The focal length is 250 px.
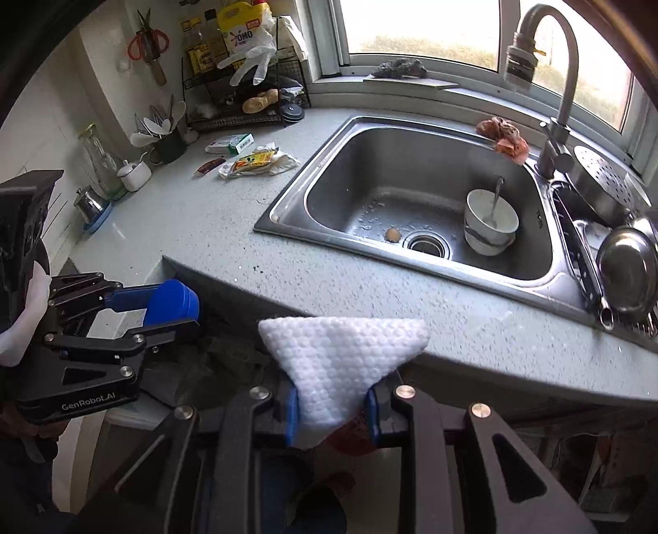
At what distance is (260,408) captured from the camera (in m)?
0.069

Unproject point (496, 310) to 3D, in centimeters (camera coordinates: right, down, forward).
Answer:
(17.2, 3.2, 21.7)

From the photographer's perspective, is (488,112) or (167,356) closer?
(167,356)

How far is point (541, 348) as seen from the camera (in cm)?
18.3

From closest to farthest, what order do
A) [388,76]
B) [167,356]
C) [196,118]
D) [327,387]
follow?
[327,387] → [167,356] → [388,76] → [196,118]

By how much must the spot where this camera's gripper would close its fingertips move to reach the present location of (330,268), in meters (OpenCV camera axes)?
(0.000, -0.049, 0.146)

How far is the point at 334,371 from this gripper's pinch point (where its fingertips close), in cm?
4.4

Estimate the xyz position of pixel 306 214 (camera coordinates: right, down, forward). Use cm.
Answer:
(-3.1, -8.9, 33.5)

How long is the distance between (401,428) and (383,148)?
552 mm

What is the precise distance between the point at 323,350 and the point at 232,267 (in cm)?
24.4

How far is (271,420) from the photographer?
6.6 centimetres

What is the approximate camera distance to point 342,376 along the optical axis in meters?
0.084

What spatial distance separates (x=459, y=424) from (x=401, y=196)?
0.585m

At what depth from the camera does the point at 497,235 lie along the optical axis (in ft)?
1.254

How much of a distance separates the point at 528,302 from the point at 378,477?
83.2cm

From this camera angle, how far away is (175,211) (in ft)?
1.301

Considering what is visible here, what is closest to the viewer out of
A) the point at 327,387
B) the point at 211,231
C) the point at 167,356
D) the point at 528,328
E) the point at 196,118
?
the point at 327,387

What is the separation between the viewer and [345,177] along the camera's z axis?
47.3 cm

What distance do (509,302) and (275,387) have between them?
0.822 ft

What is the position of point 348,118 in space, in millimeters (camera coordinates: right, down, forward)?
(41, -360, 481)

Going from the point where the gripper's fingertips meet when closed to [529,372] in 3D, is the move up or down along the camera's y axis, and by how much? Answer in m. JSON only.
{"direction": "down", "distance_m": 0.055}

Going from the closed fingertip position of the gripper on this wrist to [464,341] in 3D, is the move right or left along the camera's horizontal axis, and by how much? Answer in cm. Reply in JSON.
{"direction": "right", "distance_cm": 12.6}

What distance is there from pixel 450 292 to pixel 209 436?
24.2cm

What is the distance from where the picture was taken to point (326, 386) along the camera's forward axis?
0.084 meters

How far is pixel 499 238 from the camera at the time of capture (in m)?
0.385

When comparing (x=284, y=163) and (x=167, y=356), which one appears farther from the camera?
(x=284, y=163)

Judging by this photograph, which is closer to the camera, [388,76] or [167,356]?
[167,356]
